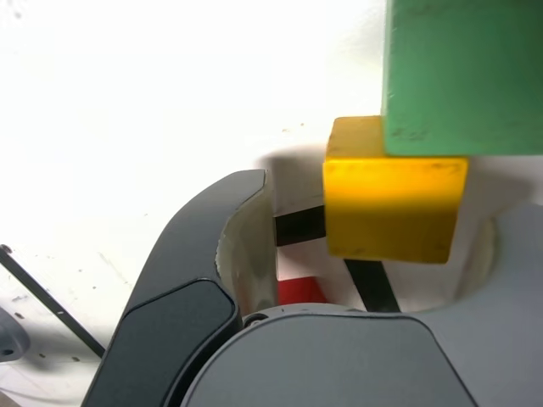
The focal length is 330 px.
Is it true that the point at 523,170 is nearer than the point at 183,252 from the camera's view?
No

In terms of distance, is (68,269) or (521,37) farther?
(68,269)

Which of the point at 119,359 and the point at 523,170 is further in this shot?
the point at 523,170

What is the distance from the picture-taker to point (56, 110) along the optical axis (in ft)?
0.551

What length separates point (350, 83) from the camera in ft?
0.410

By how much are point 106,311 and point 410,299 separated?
228 mm

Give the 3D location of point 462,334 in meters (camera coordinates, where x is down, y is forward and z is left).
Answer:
(0.022, 0.055, -0.033)

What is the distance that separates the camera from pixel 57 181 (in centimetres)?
19.7

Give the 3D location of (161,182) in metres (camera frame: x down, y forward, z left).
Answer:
(-0.011, 0.176, 0.057)

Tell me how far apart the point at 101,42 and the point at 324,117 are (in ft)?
0.332

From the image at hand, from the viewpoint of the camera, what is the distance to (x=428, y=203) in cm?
9.9

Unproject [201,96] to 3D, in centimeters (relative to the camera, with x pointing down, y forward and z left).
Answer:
(-4.7, 14.3, 2.9)

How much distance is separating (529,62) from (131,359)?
10.6 cm

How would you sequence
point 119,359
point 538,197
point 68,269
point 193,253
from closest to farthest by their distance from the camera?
1. point 119,359
2. point 193,253
3. point 538,197
4. point 68,269

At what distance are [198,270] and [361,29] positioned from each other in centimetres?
9.8

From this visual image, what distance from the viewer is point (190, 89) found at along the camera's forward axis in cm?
14.3

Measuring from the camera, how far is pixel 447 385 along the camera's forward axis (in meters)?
0.048

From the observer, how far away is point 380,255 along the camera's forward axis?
4.47 inches

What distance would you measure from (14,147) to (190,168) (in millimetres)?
112

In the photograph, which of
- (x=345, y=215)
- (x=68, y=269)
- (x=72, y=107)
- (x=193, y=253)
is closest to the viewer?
(x=193, y=253)

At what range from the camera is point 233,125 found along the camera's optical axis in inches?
5.79

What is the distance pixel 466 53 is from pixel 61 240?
251 millimetres

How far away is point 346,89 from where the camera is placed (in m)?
0.126
